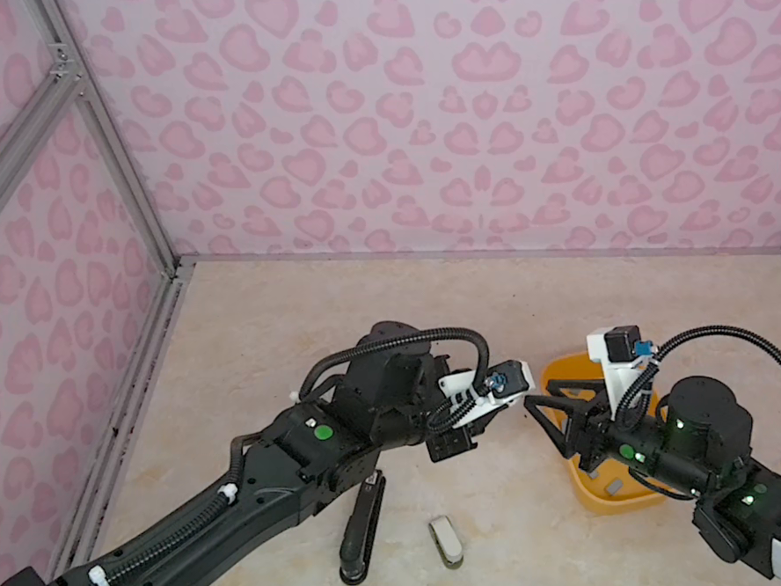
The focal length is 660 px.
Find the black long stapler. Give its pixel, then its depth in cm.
(361, 523), 86.8 cm
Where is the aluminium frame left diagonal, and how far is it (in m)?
(64, 81), 0.915 m
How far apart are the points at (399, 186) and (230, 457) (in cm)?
72.4
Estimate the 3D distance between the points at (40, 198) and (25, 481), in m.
0.385
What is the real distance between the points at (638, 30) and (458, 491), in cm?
71.2
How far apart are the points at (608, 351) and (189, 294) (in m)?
0.830
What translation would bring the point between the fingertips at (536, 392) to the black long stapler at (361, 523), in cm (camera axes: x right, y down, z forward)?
-21.5, 18.7, 11.7
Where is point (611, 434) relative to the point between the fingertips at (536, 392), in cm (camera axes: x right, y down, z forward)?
6.5, 3.2, -8.1
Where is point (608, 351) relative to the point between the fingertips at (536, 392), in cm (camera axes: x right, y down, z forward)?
6.0, -5.3, -8.9
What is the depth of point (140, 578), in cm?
43.8
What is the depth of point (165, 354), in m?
1.112
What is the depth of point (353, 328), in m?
1.129
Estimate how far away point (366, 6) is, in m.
0.922
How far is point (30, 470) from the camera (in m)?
0.884
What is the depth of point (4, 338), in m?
0.840
